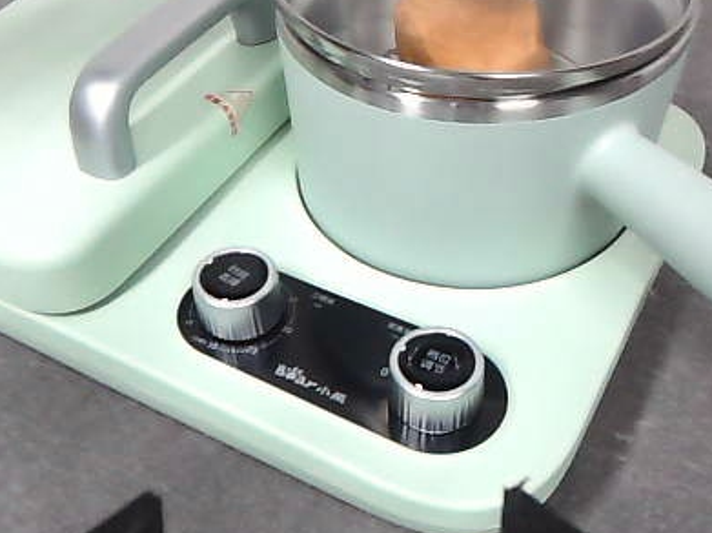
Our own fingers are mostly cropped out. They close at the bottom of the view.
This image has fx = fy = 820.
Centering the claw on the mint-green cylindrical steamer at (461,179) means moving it 46 mm to the right and 15 mm up.
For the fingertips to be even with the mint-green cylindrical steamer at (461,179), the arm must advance 181 mm.
